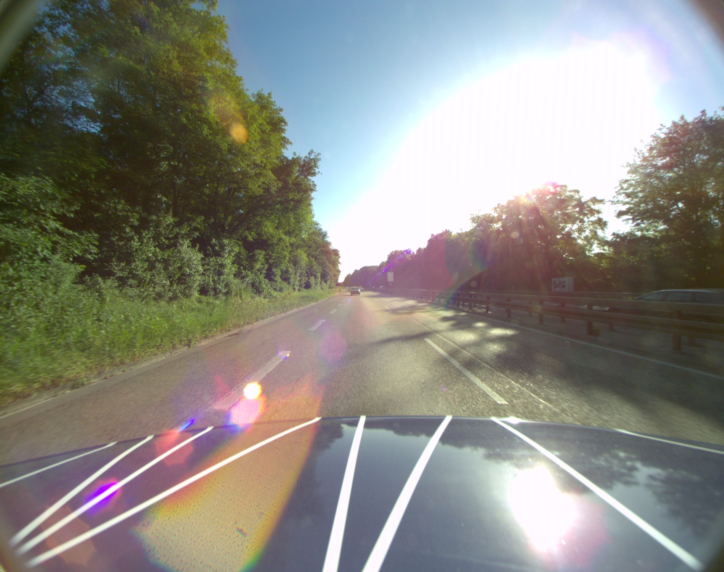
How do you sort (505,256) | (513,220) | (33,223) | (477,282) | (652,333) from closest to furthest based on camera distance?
(652,333), (33,223), (513,220), (505,256), (477,282)

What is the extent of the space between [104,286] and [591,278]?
4746cm

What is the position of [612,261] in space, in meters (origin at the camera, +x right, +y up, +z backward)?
(24.22, 2.64, -24.74)

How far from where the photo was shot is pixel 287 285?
30.0 metres

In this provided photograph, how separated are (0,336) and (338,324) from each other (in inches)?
357

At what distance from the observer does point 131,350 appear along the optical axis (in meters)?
5.64

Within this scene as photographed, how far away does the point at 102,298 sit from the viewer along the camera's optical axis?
851 centimetres

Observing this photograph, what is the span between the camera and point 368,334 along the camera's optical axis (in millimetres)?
8940

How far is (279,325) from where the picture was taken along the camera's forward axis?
1180cm

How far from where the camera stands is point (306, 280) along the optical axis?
44515mm

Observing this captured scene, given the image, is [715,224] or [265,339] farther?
[715,224]

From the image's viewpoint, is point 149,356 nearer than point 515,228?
Yes

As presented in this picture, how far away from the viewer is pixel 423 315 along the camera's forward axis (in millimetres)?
13708

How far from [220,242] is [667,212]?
31.3 meters

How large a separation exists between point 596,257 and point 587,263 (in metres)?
3.13

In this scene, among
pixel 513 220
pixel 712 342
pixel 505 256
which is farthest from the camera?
pixel 505 256

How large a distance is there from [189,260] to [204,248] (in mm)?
3524

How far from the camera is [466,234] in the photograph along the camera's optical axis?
176 feet

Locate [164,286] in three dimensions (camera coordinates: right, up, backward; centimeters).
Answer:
(-944, 13, -1206)

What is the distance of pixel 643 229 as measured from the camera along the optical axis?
65.4 ft

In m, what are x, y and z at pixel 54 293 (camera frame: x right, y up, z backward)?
(-8.67, -0.14, -7.13)

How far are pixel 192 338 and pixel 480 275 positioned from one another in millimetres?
50642

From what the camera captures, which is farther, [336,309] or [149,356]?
[336,309]
